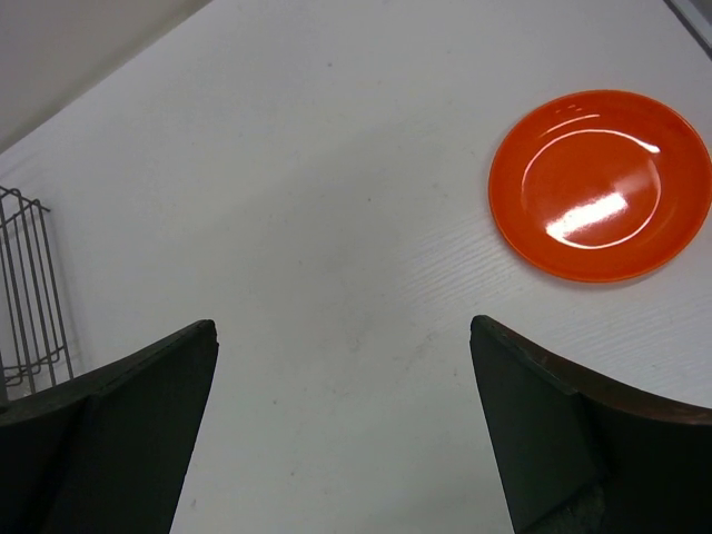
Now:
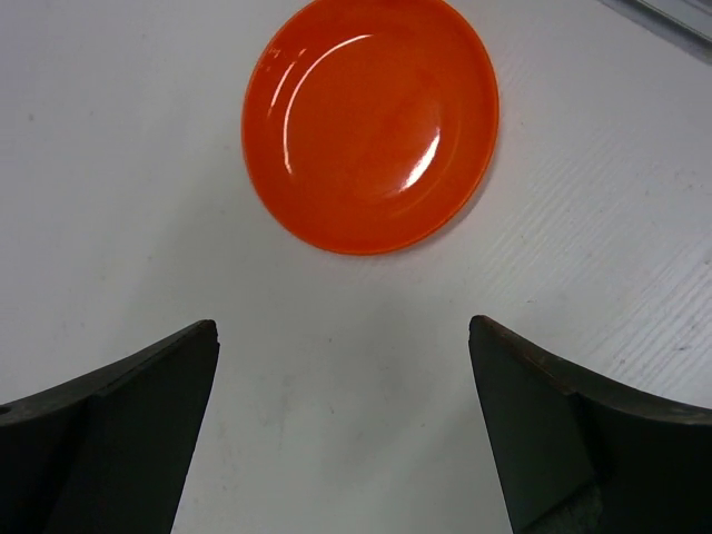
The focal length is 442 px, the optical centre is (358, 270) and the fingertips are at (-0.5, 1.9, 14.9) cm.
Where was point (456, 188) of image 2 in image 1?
[639, 260]
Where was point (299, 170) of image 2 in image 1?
[528, 192]
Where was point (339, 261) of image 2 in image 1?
[520, 268]
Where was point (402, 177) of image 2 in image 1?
[603, 232]
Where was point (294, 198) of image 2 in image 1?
[512, 208]
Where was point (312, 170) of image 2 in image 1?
[537, 196]
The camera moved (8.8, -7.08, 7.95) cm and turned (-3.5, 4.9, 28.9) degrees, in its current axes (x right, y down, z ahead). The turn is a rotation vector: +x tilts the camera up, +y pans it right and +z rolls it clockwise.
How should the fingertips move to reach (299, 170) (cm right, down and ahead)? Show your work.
Match in image 1: (528, 192)
Lens distortion: small
Corrected for the turn = (528, 192) rotated by (3.5, -4.9, -28.9) degrees = (426, 104)
Disparity in x = 426 - 299 = 127 px
Pixels from centre = 426 - 358 = 68 px
Depth = (focal length · move right - pixels from centre · move ahead) / disparity = (442 · 8.8 - 68 · 7.95) / 127 = (3889.6 - 540.6) / 127 = 3349 / 127 = 26.4 cm
Right of the camera = (x - centre x) · depth / focal length = (299 - 358) · 26.4 / 442 = -3.5 cm
Down from the camera = (y - centre y) · depth / focal length = (170 - 270) · 26.4 / 442 = -6.0 cm
Offset = (right, down, depth) - fingertips = (-3.5, -6.0, 26.4) - (-0.5, 1.9, 14.9) = (-3.0, -7.9, 11.5) cm
Between the fingers? no
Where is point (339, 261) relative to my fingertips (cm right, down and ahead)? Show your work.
Match in image 1: (520, 268)
Lens distortion: small
Corrected for the turn = (520, 268) rotated by (3.5, -4.9, -28.9) degrees = (454, 175)
Disparity in x = 454 - 339 = 115 px
Pixels from centre = 454 - 358 = 96 px
Depth = (focal length · move right - pixels from centre · move ahead) / disparity = (442 · 8.8 - 96 · 7.95) / 115 = (3889.6 - 763.2) / 115 = 3126.4 / 115 = 27.2 cm
Right of the camera = (x - centre x) · depth / focal length = (339 - 358) · 27.2 / 442 = -1.2 cm
Down from the camera = (y - centre y) · depth / focal length = (261 - 270) · 27.2 / 442 = -0.6 cm
Offset = (right, down, depth) - fingertips = (-1.2, -0.6, 27.2) - (-0.5, 1.9, 14.9) = (-0.7, -2.5, 12.3) cm
Between the fingers? no
